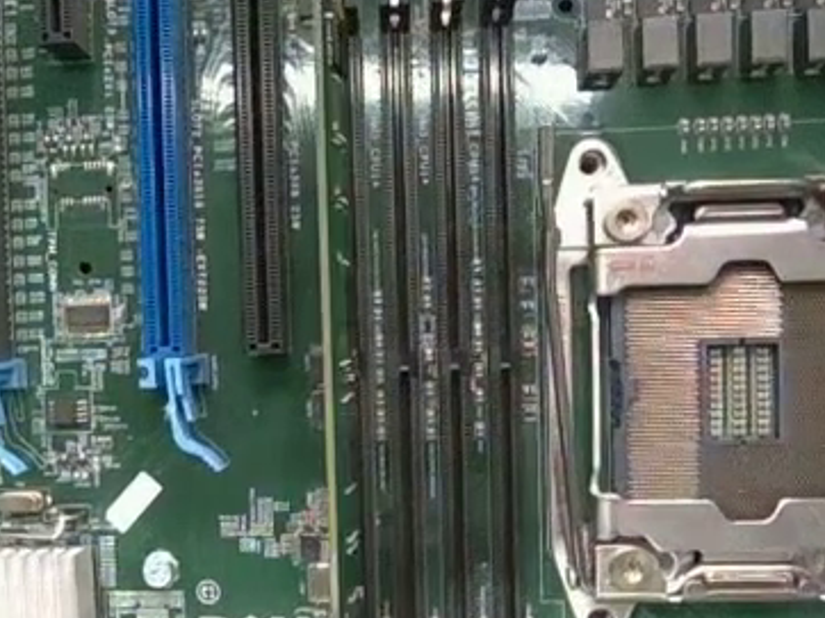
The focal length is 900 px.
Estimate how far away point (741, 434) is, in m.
0.181
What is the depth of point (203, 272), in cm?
19.2
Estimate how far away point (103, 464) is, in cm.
19.6
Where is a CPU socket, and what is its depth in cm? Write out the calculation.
Location: (741, 350)
Edge pixels: (735, 182), (751, 601)
Size in the image = sqrt((751 - 735)^2 + (601 - 182)^2) = 419 px
Actual size: about 8.3 cm
Distance = focal length * actual size / size in the image = 900 * 8.3 / 419 = 17.8 cm
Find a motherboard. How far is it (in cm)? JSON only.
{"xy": [434, 229], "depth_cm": 18.6}
